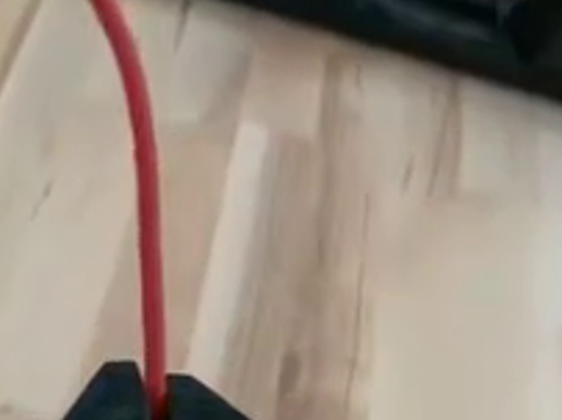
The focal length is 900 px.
Question: Can you estimate how far the spot at (430, 327) is from the table near (37, 111)? A rough figure will do.
Answer: 9 inches

Question: Tell me: the spot at (372, 42) or the table near (37, 111), which is nearer the camera?
Answer: the table near (37, 111)

Question: Find the depth of the spot at (123, 172). A rough figure will do.
Answer: 18 inches

Question: Please report the distance between the lens and the spot at (430, 327). A rough figure will do.
Answer: 19 inches

Question: What distance separates the spot at (217, 125) from the camera? A rough figure will do.
Answer: 20 inches

